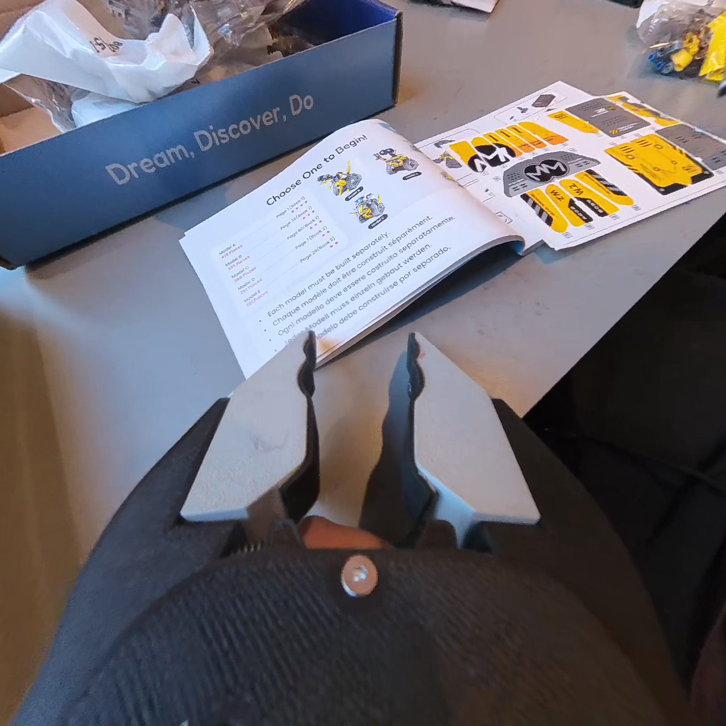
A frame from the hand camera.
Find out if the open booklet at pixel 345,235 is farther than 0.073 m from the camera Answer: Yes.
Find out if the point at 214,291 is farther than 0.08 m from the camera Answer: Yes.
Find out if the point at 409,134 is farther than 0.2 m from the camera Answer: Yes.
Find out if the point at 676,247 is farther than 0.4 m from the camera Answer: No.
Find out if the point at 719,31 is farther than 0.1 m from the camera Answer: Yes.
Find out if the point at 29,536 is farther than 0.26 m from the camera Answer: No.
